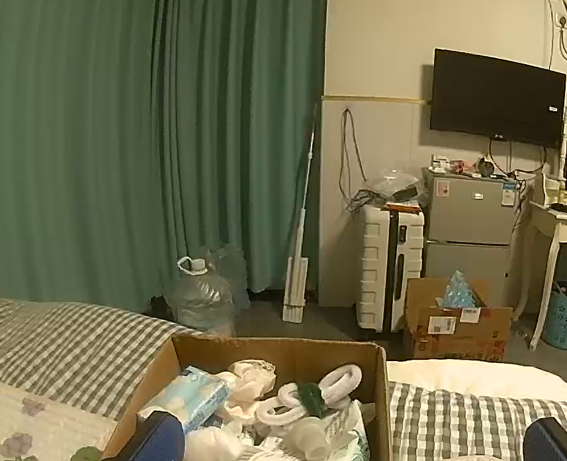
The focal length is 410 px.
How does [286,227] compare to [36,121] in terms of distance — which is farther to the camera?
[286,227]

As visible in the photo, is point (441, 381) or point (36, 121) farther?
point (36, 121)

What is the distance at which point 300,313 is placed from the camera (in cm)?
210.1

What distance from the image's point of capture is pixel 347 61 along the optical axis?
1993mm

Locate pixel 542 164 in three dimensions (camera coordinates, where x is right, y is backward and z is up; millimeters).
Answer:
(1343, -1840, 405)

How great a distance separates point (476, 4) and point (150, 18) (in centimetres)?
172.4

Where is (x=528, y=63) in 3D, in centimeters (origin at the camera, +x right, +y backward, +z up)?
(123.2, -175.4, 94.9)

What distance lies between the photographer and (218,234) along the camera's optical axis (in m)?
2.36

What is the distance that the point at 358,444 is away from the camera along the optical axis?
28.9 cm

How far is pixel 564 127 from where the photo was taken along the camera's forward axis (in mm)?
1727

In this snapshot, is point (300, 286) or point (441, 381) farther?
point (300, 286)

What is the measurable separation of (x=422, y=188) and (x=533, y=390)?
1336mm

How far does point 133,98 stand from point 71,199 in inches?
27.14

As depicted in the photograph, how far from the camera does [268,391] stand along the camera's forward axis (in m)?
0.39

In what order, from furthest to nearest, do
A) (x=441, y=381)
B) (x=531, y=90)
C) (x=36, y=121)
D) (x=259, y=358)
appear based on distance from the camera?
(x=531, y=90) → (x=36, y=121) → (x=441, y=381) → (x=259, y=358)

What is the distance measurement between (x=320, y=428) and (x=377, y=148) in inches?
74.26

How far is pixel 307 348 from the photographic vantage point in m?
0.38

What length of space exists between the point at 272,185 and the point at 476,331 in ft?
4.35

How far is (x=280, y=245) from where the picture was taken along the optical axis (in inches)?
90.57

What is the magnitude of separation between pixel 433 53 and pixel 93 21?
1.63m

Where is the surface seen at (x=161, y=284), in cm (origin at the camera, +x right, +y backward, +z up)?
(-71.4, -229.2, -29.3)

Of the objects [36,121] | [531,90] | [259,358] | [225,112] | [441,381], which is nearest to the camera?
[259,358]

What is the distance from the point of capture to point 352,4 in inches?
75.55
